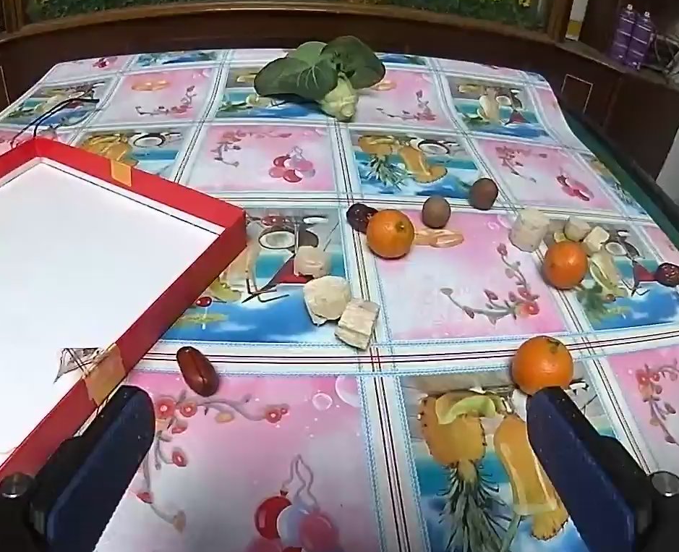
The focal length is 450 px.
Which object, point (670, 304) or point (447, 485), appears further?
point (670, 304)

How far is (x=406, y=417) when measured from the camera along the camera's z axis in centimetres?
21.4

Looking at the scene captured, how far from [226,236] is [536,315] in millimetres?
205

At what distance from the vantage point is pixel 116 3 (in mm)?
1034

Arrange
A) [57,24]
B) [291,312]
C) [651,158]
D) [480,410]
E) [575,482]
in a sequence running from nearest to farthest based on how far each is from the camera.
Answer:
[575,482] → [480,410] → [291,312] → [57,24] → [651,158]

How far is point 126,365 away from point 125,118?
13.64 inches

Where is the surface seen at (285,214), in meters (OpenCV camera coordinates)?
(-0.039, -0.045, 0.326)

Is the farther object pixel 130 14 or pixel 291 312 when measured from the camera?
pixel 130 14

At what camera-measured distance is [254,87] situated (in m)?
0.477

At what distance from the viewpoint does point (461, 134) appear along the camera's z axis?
46.8cm

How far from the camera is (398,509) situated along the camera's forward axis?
17.8 centimetres

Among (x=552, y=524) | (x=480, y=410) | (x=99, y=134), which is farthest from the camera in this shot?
(x=99, y=134)

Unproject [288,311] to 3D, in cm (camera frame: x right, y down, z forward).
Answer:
(-3.0, 2.1, 26.0)

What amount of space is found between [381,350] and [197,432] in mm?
108

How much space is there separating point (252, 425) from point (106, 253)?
0.160m

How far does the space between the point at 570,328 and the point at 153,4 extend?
1.338 metres

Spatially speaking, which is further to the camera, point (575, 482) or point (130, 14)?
point (130, 14)

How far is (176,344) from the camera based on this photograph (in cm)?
23.3

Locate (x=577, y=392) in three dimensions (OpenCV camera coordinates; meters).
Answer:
(0.139, 0.069, 0.230)

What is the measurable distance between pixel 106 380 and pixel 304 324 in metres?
0.114

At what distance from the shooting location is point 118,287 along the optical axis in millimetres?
252

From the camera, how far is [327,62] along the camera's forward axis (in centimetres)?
43.9

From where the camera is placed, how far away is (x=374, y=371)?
0.767 ft
